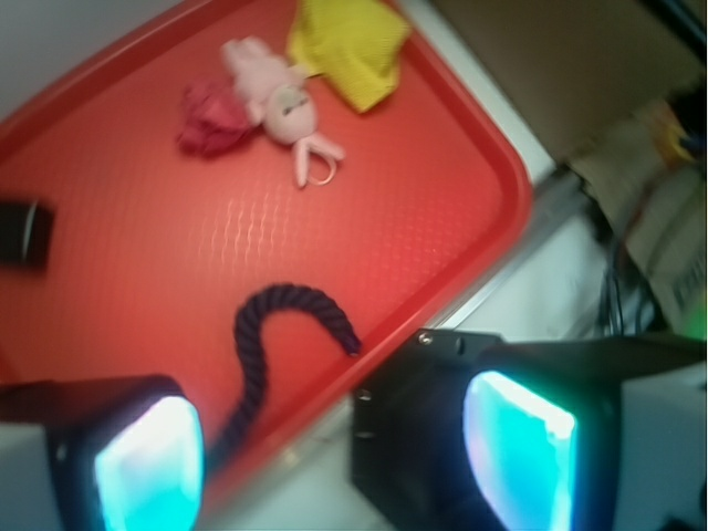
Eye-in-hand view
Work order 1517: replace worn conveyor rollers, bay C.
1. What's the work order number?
The work order number is 1517.
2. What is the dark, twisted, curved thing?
A piece of rope
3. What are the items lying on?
A red tray
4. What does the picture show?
A gripper camera's view of a red tray holding a pink plush toy, a yellow cloth, a crumpled dark pink item, a dark twisted rope and a black object.
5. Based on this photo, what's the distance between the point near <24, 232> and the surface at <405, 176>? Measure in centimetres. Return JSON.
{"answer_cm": 26.3}
